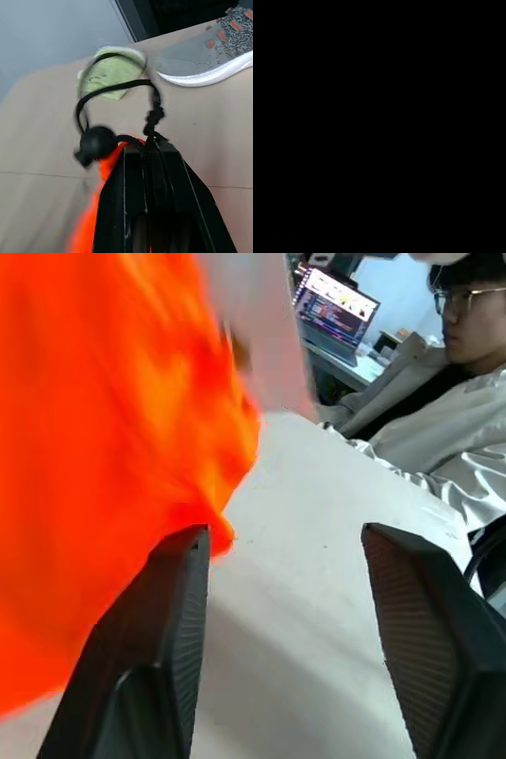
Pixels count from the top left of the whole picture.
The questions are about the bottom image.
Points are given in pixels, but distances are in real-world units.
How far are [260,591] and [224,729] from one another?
4.03 inches

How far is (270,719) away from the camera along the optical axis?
214 mm

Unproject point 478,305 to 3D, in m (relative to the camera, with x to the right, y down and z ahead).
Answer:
(0.428, -0.383, 0.786)

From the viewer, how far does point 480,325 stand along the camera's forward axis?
80.0cm

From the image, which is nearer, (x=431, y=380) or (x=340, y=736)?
(x=340, y=736)

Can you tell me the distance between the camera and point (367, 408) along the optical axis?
0.969 m

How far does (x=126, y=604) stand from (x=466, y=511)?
0.803 metres

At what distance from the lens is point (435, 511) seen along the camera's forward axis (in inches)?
24.14

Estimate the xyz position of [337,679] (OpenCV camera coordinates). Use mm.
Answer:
(53, 108, 257)

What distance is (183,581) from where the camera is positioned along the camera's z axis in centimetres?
7.2

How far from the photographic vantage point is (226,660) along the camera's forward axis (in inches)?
9.03

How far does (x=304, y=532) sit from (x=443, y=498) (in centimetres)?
48.0

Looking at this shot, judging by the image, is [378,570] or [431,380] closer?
[378,570]

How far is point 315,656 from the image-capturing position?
0.864ft

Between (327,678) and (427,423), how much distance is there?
2.366ft

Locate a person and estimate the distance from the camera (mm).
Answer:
[460, 411], 823 mm

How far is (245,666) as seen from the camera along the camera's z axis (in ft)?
0.762
